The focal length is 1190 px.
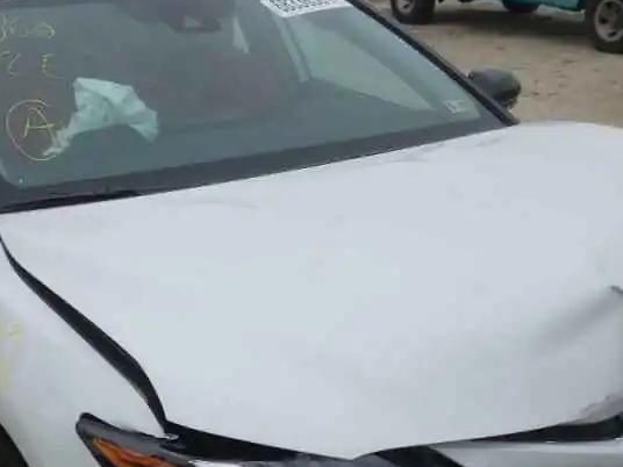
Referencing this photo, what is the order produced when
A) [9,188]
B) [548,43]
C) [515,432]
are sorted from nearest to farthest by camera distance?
[515,432], [9,188], [548,43]

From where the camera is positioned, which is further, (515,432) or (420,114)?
(420,114)

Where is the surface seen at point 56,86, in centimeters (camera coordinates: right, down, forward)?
(-67, -38, 314)

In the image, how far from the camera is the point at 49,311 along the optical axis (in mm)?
2342

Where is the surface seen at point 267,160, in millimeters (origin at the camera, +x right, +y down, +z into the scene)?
(-111, -185, 3058)

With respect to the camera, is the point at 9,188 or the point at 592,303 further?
the point at 9,188

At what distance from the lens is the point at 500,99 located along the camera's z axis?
3790 millimetres

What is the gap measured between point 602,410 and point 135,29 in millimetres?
1826

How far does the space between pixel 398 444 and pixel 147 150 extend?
1.36m

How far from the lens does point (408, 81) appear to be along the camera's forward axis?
3.60 metres

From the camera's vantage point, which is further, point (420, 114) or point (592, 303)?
point (420, 114)

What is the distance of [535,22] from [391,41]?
1111 centimetres

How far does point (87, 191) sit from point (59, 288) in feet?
1.74

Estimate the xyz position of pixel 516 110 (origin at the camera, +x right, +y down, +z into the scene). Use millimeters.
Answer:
(1631, -972, 9471)

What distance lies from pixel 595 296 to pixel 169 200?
105cm

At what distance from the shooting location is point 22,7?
333 cm

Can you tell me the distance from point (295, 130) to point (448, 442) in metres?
1.42

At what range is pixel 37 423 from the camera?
2.22m

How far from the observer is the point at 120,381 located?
212cm

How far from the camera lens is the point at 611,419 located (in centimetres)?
220

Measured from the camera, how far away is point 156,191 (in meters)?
2.88

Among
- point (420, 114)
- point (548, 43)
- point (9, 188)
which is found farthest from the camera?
point (548, 43)

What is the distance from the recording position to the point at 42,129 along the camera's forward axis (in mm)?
3023
